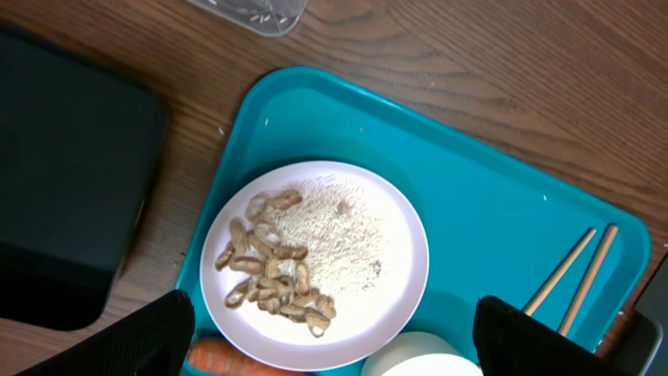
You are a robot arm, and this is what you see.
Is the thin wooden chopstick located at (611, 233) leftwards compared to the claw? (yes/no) No
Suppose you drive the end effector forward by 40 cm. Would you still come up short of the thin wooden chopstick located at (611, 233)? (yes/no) No
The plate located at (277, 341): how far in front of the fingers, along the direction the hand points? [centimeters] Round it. 14 cm
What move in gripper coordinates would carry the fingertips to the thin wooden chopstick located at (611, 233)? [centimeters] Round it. Right 27 cm / down 11 cm / forward 21 cm
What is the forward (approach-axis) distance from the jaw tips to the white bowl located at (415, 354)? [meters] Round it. 0.12 m
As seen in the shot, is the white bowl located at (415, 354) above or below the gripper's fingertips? Below
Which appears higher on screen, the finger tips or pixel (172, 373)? The finger tips
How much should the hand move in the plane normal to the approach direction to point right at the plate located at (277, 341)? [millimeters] Left 50 mm / down 179 mm
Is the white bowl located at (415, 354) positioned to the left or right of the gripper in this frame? Right
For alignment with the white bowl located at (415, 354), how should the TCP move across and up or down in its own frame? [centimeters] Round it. Right 7 cm / down 18 cm
